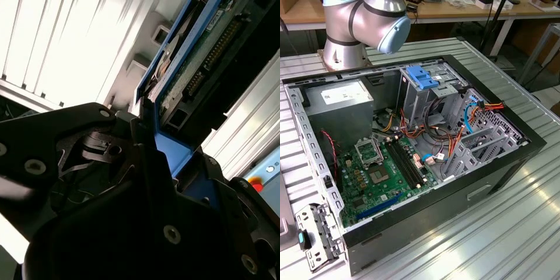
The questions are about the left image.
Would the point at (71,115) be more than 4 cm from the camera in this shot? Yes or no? yes
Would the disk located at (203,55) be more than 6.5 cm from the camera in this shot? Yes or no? yes
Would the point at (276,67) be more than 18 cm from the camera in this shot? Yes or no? yes
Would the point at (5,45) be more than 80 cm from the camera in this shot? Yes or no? no
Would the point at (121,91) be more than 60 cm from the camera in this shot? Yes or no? no
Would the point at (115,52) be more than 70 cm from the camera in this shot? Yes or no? no
